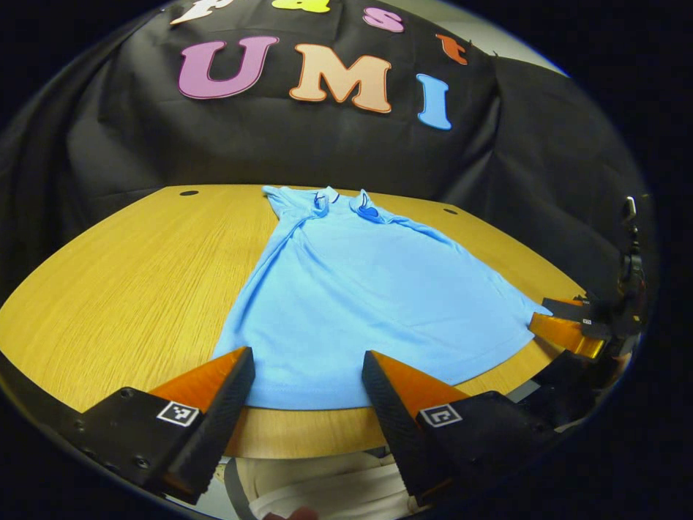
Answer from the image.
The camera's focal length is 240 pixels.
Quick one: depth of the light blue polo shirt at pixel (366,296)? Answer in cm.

Approximately 22.6 cm.

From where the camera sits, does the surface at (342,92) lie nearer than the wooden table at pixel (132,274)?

Nope.

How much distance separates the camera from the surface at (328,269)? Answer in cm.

Approximately 25.6 cm.

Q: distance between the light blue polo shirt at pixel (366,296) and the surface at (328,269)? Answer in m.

Approximately 0.058 m.

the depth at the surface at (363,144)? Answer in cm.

Approximately 67.4 cm.

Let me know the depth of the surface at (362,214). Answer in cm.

Approximately 46.6 cm.

